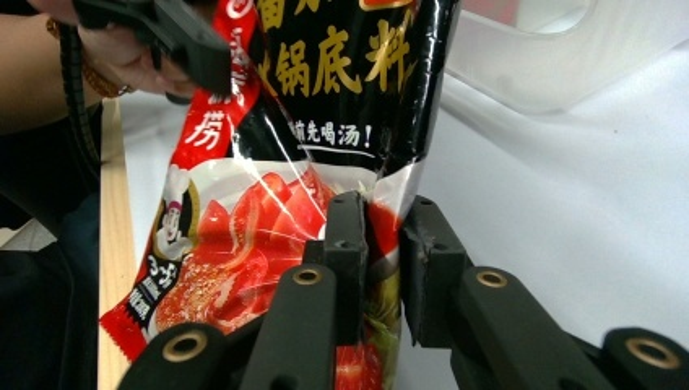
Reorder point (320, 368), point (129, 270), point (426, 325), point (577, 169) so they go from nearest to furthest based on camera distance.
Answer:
1. point (320, 368)
2. point (426, 325)
3. point (577, 169)
4. point (129, 270)

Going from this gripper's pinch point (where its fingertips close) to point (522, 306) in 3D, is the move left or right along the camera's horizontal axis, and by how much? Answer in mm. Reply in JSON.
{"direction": "right", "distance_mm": 21}

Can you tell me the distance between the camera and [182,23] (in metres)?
0.12

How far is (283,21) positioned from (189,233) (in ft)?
0.28

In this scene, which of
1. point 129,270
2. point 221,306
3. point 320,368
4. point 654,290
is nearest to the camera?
point 320,368

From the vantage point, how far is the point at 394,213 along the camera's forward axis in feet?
0.28

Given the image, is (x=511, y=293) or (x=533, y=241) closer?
(x=511, y=293)

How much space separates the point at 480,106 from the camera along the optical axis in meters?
0.22

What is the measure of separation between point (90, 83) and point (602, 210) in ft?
1.11

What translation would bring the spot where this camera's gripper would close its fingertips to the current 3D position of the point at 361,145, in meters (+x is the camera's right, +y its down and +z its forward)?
(-0.003, -0.023, 0.007)

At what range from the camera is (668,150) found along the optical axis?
163 mm

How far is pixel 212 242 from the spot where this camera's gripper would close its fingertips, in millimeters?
63

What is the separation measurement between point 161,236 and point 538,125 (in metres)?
0.20

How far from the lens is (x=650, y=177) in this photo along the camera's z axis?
0.511ft

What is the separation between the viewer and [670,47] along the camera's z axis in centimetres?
20.2

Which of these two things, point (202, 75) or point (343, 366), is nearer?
point (343, 366)

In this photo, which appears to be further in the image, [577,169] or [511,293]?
[577,169]

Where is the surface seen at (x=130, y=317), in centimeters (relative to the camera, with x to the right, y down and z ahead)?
(-8.6, 5.0, 14.2)

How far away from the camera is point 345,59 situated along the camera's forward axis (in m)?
0.11

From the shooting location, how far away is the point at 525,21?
254mm

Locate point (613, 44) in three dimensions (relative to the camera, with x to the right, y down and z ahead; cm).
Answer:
(13.3, -7.4, 17.3)

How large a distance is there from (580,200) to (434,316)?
12.3 cm

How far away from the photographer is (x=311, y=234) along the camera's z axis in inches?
4.90

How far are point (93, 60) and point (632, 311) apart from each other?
330 millimetres

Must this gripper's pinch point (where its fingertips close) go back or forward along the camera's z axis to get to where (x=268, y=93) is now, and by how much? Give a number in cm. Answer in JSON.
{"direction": "forward", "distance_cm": 2.6}

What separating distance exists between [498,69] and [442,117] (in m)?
0.04

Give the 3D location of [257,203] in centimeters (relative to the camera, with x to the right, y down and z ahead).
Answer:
(-3.2, 0.3, 13.2)
